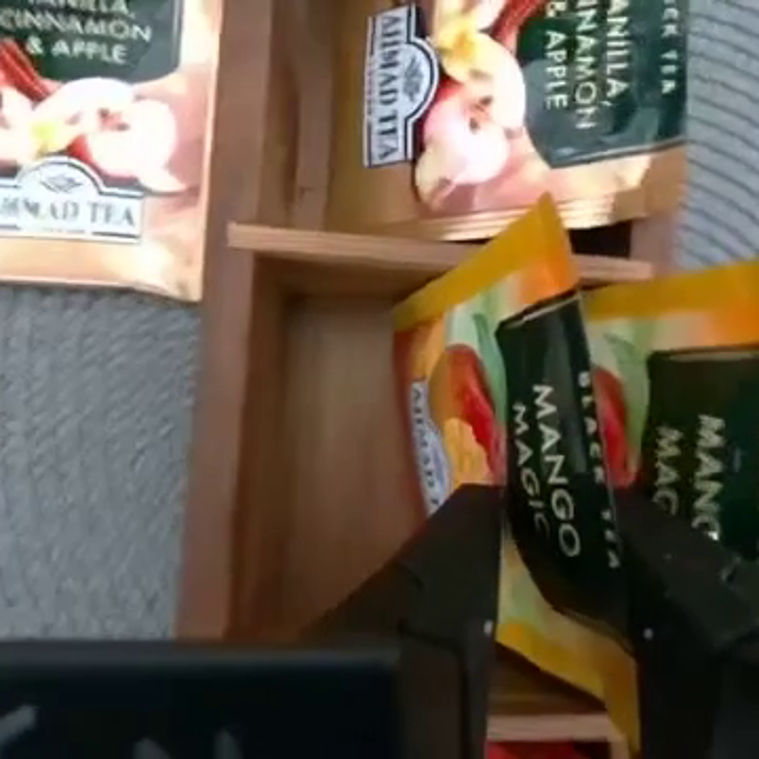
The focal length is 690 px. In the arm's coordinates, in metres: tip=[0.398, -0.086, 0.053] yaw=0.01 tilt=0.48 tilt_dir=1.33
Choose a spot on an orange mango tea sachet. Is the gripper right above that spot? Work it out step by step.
Orange mango tea sachet: at (515, 456)
Going straight down, the gripper lands at: (542, 500)
Gap right in the image ≈ -0.007 m
Gap up in the image ≈ 0.007 m
Image right, in the arm's axes = (cos(yaw), sin(yaw)) = (cos(0.01), sin(0.01)) = (1.000, 0.010)
Image up, in the arm's axes = (-sin(yaw), cos(yaw)) = (-0.010, 1.000)
Move = gap right × image right + gap up × image up = -0.007 × (1.000, 0.010) + 0.007 × (-0.010, 1.000) = (-0.007, 0.007) m
New position = tip + move = (0.398, -0.086) + (-0.007, 0.007) = (0.391, -0.079) m
Length of the move = √((-0.007)² + 0.007²) = 0.010 m
Lined up (within 0.02 m)? 0.010 < 0.02, so yes
